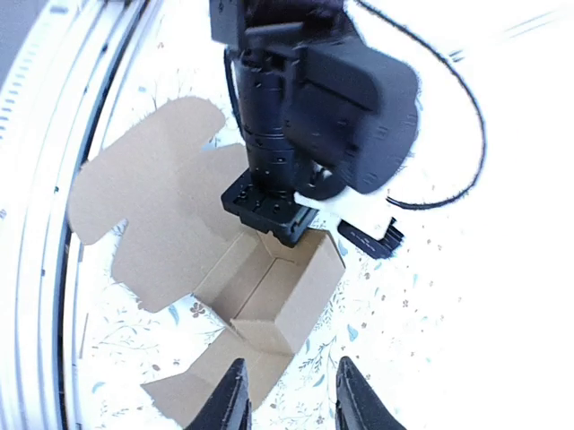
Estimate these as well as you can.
Calculate the distance from the spot at <270, 135> to the spot at <389, 300>. Use cm. Format: JSON
Answer:
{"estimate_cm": 38.2}
Distance of the spot at <278, 230> from camera < 40 centimeters? Format: JSON
Answer:
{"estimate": true}
Depth of the spot at <373, 218> from the viewer (cm)? Format: JSON
Answer:
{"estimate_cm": 22.9}
Between the spot at <373, 218> and the spot at <34, 189>, how far is it (cm)? Format: JSON
Answer:
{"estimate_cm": 34.1}
